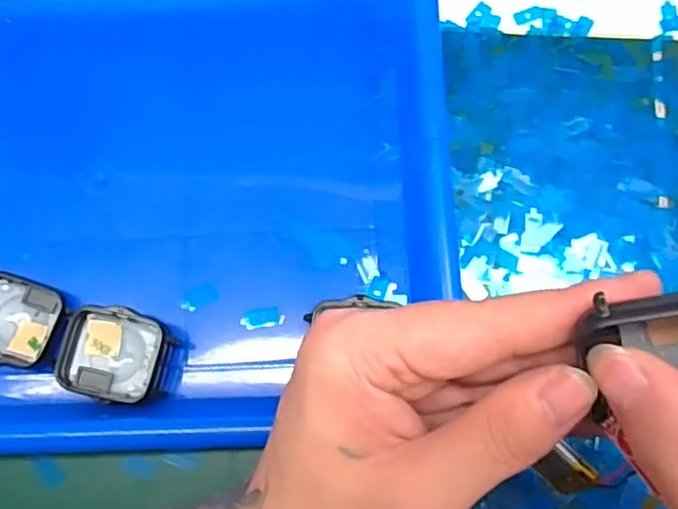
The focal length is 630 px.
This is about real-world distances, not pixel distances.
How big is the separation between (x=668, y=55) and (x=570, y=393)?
0.230 metres

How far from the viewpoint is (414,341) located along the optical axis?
0.166 m

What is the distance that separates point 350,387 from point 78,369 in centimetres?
16.1

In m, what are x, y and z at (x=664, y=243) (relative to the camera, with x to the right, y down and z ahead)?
(0.150, -0.005, 0.290)

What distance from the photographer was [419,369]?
0.545ft

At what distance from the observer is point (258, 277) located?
0.299m

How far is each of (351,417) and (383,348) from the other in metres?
0.020

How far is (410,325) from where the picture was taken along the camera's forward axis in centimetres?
16.8

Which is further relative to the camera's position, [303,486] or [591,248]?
[591,248]

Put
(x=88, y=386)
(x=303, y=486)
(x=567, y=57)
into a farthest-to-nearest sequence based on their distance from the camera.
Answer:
(x=567, y=57), (x=88, y=386), (x=303, y=486)

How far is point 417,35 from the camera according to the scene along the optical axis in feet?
0.960

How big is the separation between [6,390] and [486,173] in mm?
239

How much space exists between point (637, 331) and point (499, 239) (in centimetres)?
13.5

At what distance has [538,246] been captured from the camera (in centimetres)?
29.2

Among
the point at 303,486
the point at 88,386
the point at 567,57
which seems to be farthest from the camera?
the point at 567,57

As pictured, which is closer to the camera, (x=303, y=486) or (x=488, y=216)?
(x=303, y=486)

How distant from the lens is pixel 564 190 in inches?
11.72

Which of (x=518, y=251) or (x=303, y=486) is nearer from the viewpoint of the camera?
(x=303, y=486)

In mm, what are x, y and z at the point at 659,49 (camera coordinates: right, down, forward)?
(160, -102, 314)

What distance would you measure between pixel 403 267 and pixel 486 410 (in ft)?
0.428

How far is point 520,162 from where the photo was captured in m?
0.303

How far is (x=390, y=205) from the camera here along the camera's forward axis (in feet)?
0.982

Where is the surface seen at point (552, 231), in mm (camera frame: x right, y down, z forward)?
(99, -11, 293)
